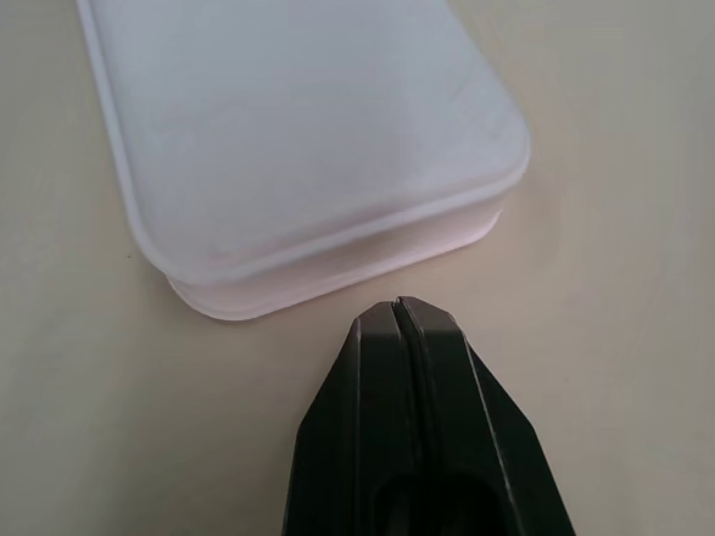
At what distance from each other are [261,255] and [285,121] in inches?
1.22

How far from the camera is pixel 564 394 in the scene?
3.87 inches

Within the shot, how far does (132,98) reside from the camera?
10.0 centimetres

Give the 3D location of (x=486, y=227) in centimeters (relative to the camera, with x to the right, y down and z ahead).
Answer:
(2.9, -0.9, 10.8)

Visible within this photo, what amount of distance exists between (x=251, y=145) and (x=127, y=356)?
1.97 inches

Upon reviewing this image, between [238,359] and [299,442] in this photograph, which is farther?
[238,359]

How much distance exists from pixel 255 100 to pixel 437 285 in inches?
2.19

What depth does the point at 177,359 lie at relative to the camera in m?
0.10

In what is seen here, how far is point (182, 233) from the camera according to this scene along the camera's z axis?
8.4cm

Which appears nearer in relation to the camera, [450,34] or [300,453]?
[300,453]

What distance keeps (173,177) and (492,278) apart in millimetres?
71

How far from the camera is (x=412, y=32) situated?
0.351ft

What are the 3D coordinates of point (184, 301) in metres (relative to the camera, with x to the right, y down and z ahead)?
(-0.036, 0.007, 0.099)

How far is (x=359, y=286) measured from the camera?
10.3 centimetres

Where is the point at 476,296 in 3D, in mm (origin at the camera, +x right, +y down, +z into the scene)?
(27, 6, 107)

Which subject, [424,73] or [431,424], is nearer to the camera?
[431,424]

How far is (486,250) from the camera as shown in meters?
0.11

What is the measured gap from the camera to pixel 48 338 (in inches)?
3.93

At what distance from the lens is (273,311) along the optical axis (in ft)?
0.33
